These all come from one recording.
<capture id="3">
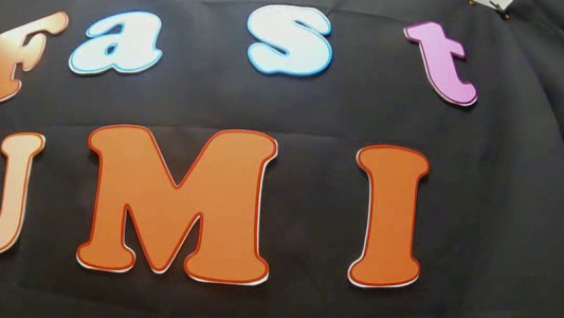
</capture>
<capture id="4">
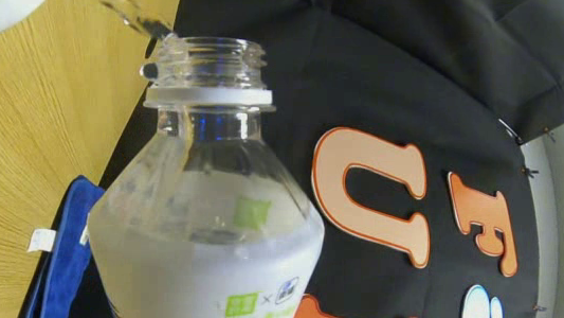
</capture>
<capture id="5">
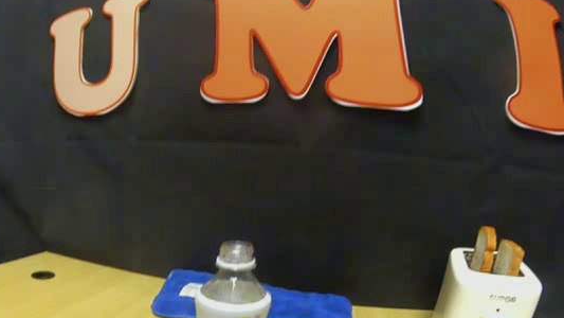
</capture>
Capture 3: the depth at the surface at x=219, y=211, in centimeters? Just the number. 55.9
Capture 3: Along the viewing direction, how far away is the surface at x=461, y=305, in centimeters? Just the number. 56.3
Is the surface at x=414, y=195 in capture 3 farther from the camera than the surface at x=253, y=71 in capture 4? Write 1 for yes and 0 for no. 1
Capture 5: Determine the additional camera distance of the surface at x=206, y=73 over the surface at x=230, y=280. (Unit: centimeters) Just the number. 32.0
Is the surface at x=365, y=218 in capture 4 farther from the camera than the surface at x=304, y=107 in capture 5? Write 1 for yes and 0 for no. 1
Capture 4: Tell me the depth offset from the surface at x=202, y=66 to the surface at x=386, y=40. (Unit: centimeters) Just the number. 73.5
